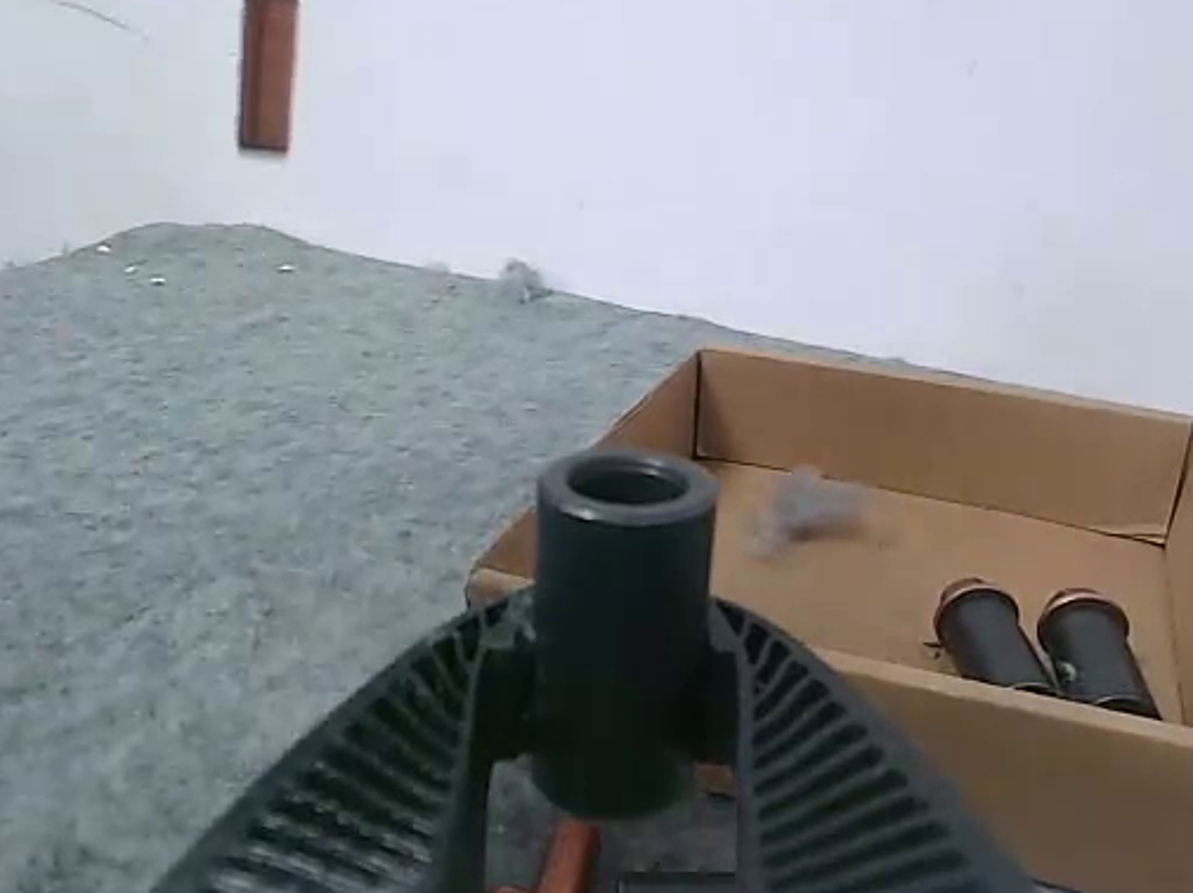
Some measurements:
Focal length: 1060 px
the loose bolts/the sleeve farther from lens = the loose bolts
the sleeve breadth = 0.018 m
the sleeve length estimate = 0.038 m
